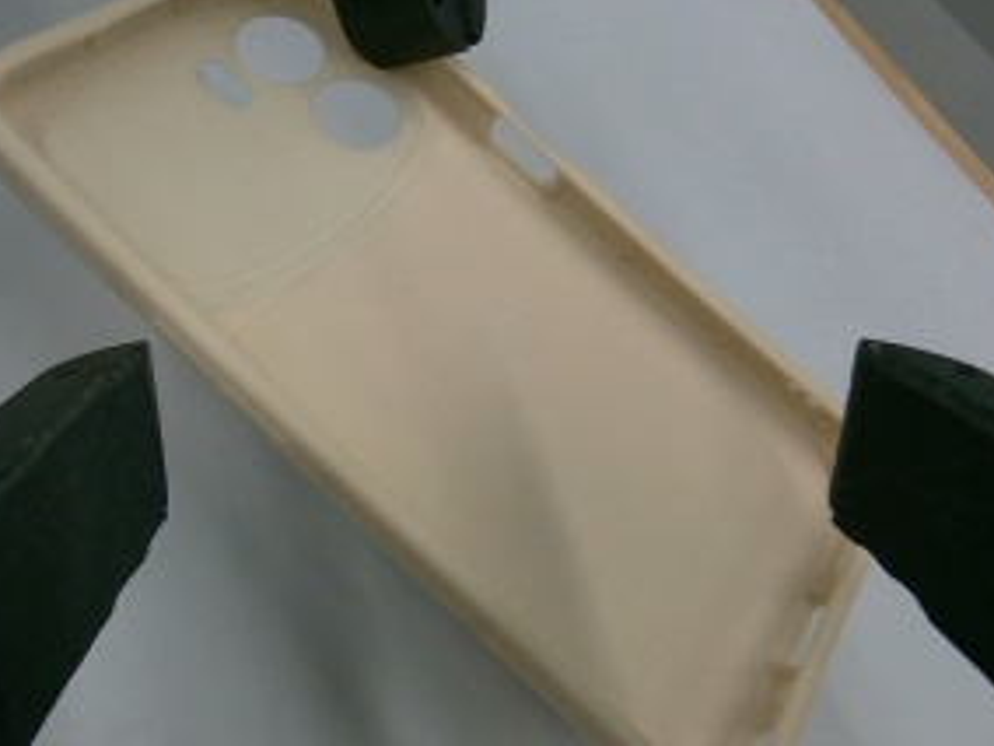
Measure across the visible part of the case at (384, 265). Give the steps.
True size: about 17.5 cm
Opposite edges: (105, 4), (820, 674)
Size in the image = sqrt((820 - 105)^2 + (674 - 4)^2) = 980 px
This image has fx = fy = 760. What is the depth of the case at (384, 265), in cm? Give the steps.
Distance = focal length * true size / size in the image = 760 * 17.5 / 980 = 13.6 cm
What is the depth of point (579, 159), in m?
0.267
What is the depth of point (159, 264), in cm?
12.7
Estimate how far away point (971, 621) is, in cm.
7.6
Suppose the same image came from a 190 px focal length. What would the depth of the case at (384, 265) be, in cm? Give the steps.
Distance = focal length * true size / size in the image = 190 * 17.5 / 980 = 3.4 cm
